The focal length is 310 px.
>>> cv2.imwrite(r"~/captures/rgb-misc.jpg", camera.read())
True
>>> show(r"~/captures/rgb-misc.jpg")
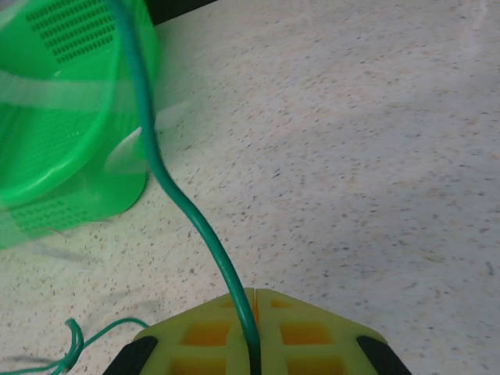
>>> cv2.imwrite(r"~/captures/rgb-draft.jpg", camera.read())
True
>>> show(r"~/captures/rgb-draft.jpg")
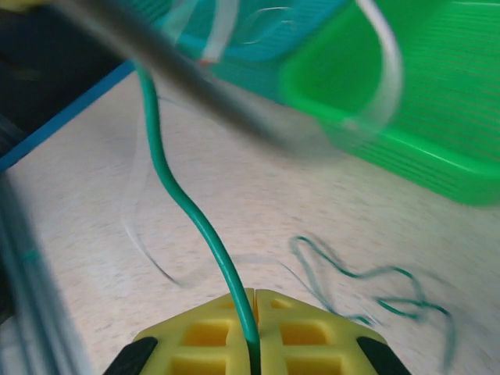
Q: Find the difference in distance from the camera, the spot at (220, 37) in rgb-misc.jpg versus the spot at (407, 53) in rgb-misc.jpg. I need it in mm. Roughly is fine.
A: ~116 millimeters
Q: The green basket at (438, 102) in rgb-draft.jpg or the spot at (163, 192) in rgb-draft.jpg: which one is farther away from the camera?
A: the spot at (163, 192) in rgb-draft.jpg
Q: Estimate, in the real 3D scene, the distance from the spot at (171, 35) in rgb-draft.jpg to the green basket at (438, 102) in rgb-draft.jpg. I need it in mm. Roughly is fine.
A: ~365 millimeters
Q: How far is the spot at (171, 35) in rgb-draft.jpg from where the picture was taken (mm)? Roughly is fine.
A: ~442 millimeters
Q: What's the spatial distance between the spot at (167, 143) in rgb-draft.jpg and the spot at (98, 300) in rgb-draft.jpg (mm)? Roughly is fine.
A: ~239 millimeters
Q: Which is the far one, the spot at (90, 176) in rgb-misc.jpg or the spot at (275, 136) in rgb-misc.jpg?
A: the spot at (275, 136) in rgb-misc.jpg
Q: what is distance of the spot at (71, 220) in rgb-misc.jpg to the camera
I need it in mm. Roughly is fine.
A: ~263 millimeters
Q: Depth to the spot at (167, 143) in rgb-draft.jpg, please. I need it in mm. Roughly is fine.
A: ~472 millimeters
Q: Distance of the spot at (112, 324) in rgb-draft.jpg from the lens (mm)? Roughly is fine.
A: ~325 millimeters
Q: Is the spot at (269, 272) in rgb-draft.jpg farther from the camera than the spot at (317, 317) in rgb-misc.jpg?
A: yep
